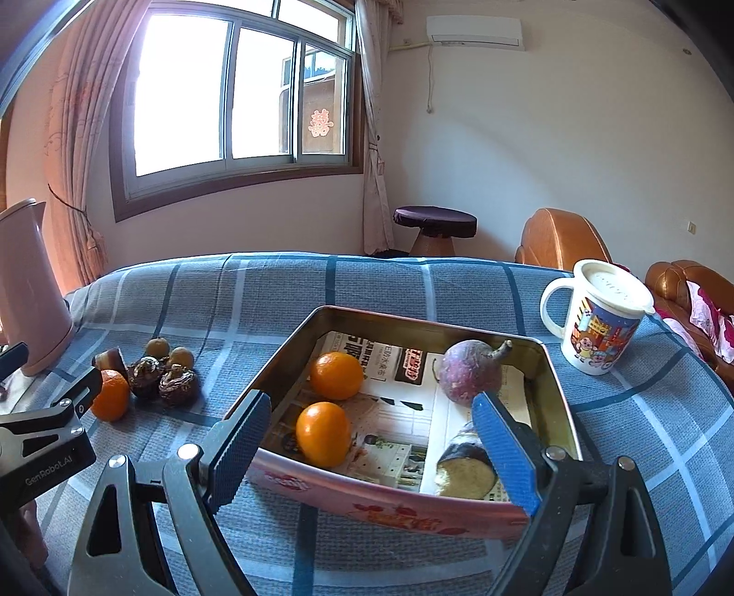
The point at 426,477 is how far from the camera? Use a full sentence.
The point at 426,477 sits 15.2 cm from the camera.
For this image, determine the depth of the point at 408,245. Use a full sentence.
From the look of it, the point at 408,245 is 242.3 cm from the camera.
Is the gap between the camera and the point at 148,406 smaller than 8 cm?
no
